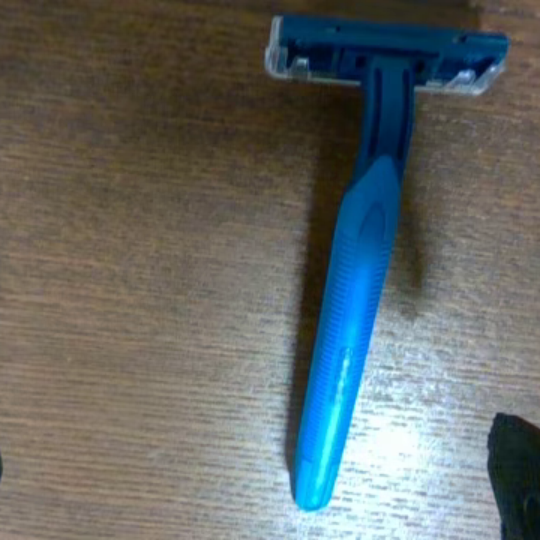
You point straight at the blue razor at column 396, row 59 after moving 3.0 centimeters to the right and 6.9 centimeters up.
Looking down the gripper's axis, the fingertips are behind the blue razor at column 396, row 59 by 2.3 centimeters.
